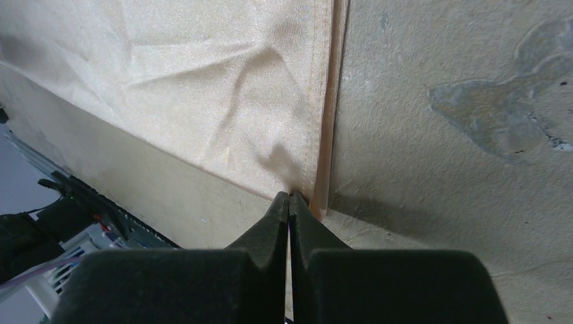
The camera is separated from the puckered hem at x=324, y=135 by 0.119 meters.
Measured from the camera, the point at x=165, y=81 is 0.162 meters away.
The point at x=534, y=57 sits 0.069 meters from the camera.
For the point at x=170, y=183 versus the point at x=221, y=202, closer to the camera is the point at x=221, y=202.
